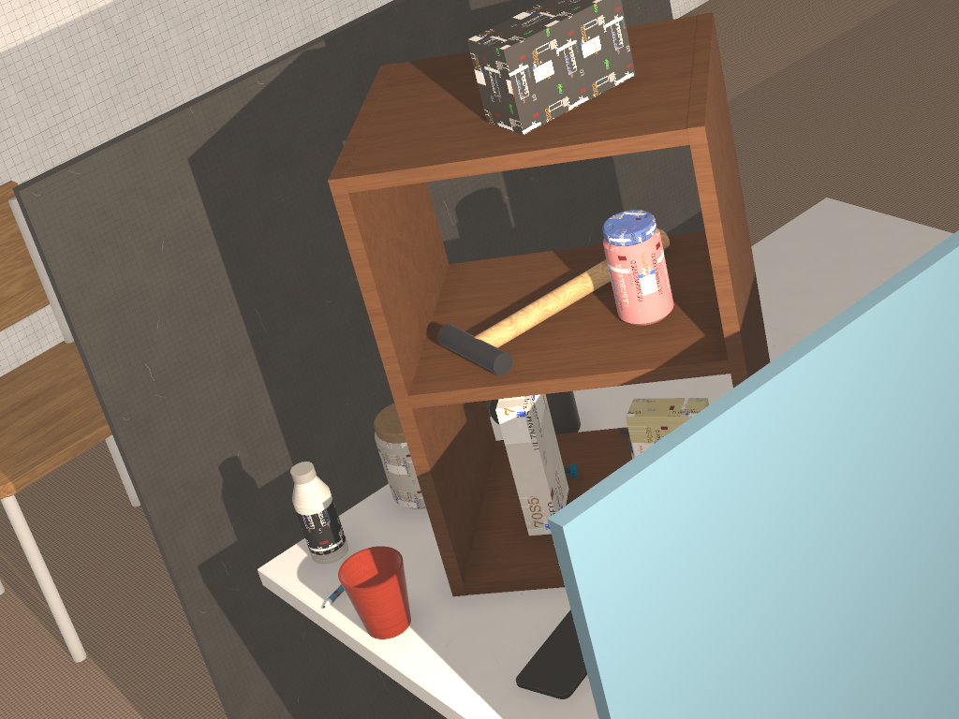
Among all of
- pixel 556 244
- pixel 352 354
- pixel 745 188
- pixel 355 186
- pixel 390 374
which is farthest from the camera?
pixel 745 188

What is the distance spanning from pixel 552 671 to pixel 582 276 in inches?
18.08

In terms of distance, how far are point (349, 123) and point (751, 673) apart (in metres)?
1.114

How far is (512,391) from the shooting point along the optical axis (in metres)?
1.929

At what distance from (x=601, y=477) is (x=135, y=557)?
195.3 centimetres

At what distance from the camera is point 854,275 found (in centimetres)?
252.4

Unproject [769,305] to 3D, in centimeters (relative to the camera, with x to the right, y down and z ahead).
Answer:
(41.9, -7.8, 250.7)

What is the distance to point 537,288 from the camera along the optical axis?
2.093 m

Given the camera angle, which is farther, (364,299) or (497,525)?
(497,525)

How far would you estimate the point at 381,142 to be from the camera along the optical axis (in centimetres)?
186.8

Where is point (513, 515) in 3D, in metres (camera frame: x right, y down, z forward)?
(0.043, 0.196, 2.188)

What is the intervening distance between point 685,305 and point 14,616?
2.310 m

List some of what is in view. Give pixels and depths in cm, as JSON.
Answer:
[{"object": "jar", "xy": [637, 268], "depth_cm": 192.1}, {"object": "hammer", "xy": [523, 320], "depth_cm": 199.7}]

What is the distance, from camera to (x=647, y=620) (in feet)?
5.228

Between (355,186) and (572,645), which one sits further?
(572,645)

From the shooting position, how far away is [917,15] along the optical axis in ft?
17.934

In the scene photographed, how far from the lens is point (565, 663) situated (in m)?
1.948

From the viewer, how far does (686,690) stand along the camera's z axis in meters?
1.661
